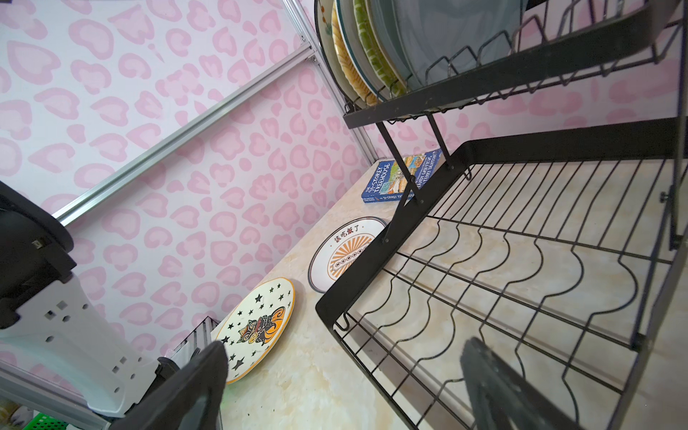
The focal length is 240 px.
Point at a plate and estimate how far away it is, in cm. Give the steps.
Location: (349, 239)
Edge pixels: (309, 283), (370, 216)
Size in the image = sqrt((370 - 309)^2 + (283 - 216)^2) = 91 px
Actual size: about 19.7 cm
Depth = focal length * actual size / size in the image = 240 * 19.7 / 91 = 52.0 cm
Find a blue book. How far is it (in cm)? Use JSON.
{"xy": [385, 187], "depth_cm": 62.2}
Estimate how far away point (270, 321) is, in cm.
50.3
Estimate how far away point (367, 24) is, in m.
0.223
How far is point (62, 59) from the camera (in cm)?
50.4
